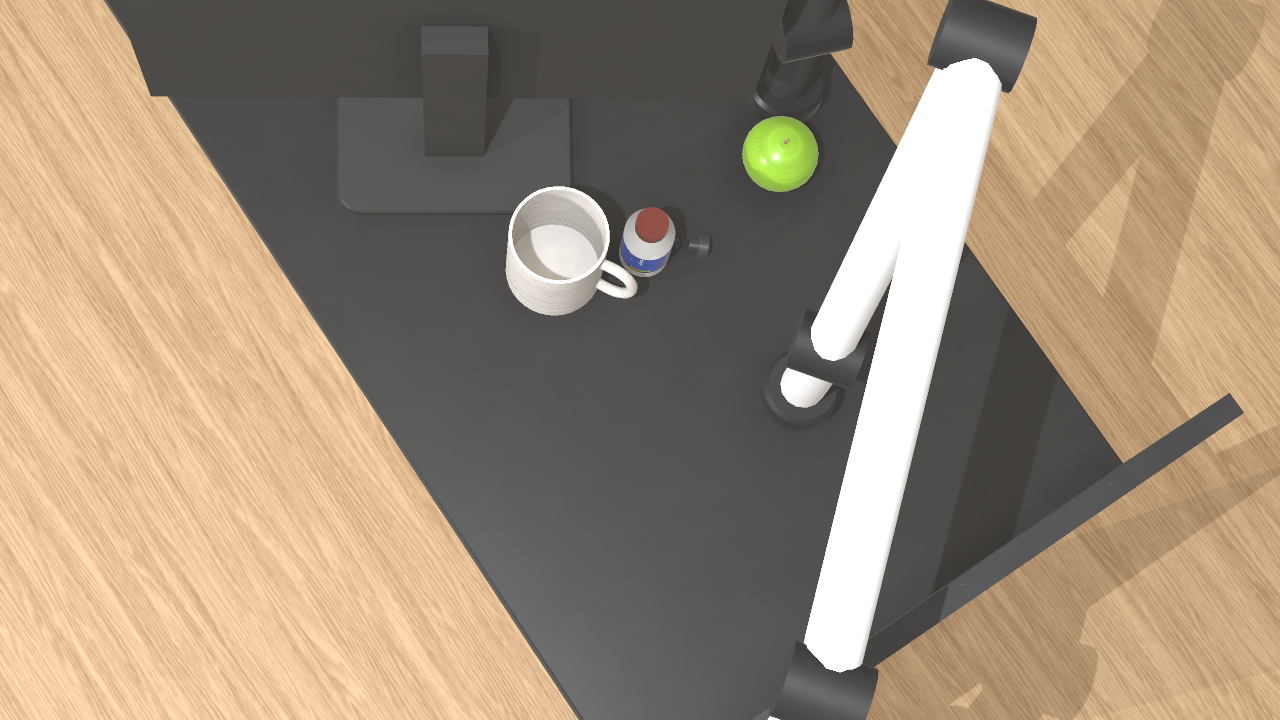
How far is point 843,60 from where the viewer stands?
3162 millimetres

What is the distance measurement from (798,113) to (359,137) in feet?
1.35

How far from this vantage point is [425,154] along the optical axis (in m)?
2.19

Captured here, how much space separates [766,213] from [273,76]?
48.3cm

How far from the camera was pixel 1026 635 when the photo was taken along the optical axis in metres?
3.00

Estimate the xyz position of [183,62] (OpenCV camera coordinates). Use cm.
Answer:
(-39.2, -25.5, 201.3)

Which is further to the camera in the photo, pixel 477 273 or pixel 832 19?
pixel 477 273

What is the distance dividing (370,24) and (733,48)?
311 millimetres

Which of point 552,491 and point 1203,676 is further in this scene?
point 1203,676

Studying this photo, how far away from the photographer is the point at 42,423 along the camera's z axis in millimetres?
2966

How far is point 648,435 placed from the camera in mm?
2161

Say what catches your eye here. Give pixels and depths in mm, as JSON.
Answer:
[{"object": "bottle", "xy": [647, 242], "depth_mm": 2113}]

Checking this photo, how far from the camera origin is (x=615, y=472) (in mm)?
2151

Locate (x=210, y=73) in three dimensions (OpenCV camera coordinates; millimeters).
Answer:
(-374, -249, 2041)

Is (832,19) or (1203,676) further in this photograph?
(1203,676)

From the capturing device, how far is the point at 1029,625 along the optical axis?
9.863 ft

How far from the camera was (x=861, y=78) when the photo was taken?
3.16 m

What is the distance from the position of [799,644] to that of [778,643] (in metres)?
0.56
